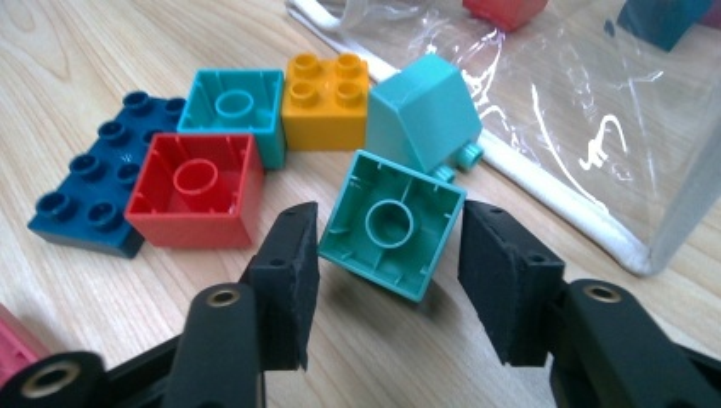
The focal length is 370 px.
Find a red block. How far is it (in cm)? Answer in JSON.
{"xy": [194, 204], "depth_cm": 11.0}
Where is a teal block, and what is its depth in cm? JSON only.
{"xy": [424, 128], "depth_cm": 11.8}
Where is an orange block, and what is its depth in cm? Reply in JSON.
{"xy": [323, 111], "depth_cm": 13.0}
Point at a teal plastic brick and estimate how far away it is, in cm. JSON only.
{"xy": [397, 209], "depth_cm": 9.2}
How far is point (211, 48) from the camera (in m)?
0.180
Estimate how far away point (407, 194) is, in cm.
9.3
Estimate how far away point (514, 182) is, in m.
0.139
